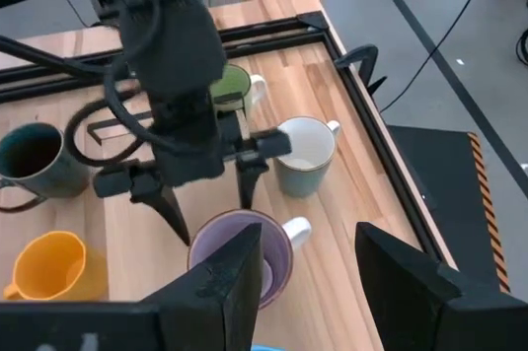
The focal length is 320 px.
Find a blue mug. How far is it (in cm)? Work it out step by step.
Pixel: (51, 181)
Opposite edges: (19, 127), (40, 202)
Span in pixels = √((40 − 19)² + (202 − 127)²) = 78 px
Real span ≈ 12.4 cm
Distance from the camera = focal length × real span ÷ span in pixels = 320 × 12.4 ÷ 78 = 50.9 cm
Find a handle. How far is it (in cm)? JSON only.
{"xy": [3, 182], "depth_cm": 46.3}
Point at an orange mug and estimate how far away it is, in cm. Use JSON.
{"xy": [60, 269], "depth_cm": 46.6}
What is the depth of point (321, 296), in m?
0.482
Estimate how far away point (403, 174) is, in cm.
56.9
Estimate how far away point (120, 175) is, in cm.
27.4
